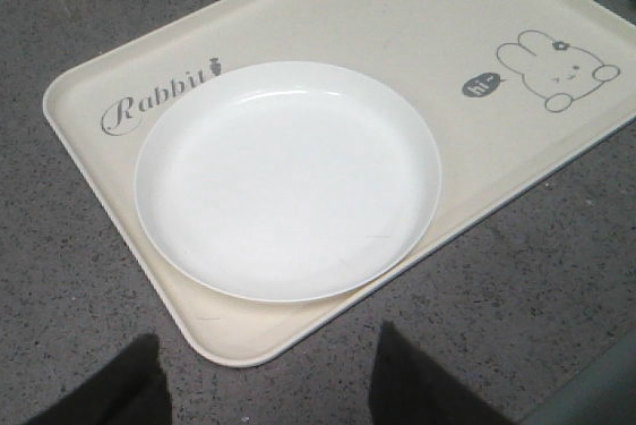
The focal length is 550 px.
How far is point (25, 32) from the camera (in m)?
0.456
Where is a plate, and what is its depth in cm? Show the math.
Location: (290, 178)
Edge pixels: (135, 181), (440, 181)
Size in the image = 440 − 135 = 305 px
Actual size ≈ 18.3 cm
Depth = focal length × actual size ÷ size in the image = 550 × 18.3 ÷ 305 = 33.0 cm
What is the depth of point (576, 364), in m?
0.284
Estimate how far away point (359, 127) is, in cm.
37.0
